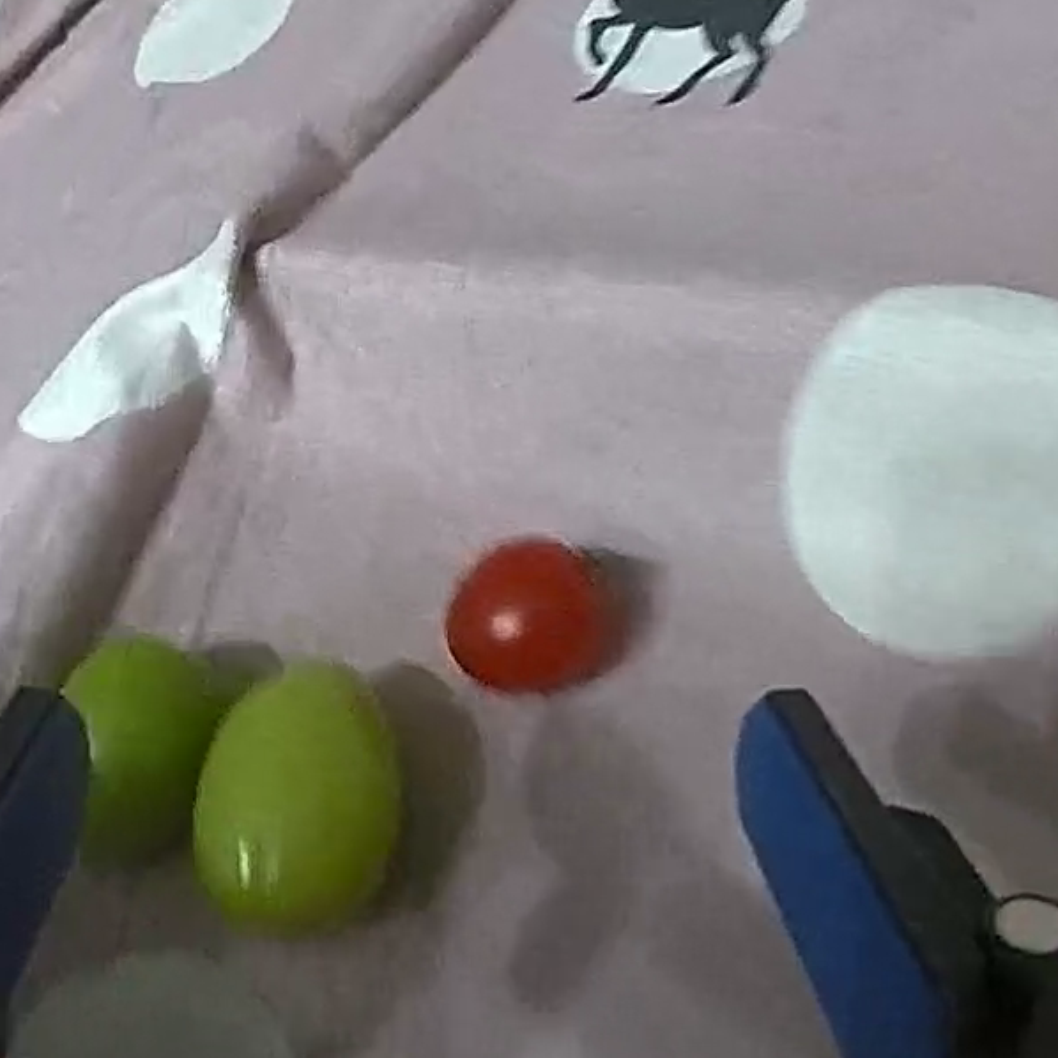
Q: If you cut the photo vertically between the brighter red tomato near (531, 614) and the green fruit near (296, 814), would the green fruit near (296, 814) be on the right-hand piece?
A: no
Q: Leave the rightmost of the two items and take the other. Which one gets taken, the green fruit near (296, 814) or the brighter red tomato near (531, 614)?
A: the green fruit
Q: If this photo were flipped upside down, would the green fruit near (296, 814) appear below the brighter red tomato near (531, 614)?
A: no
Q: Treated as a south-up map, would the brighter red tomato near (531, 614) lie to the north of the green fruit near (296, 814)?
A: no
